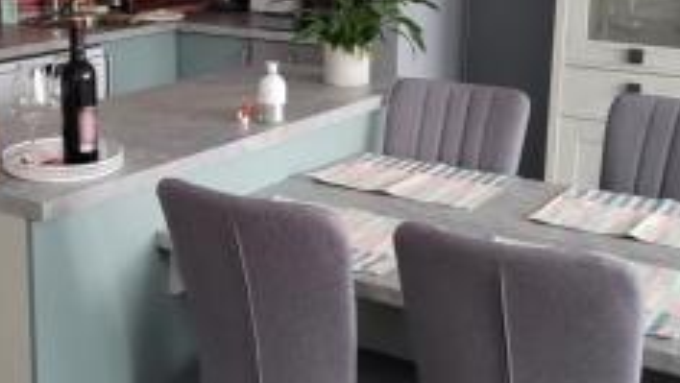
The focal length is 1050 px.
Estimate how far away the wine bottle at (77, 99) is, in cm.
220.7
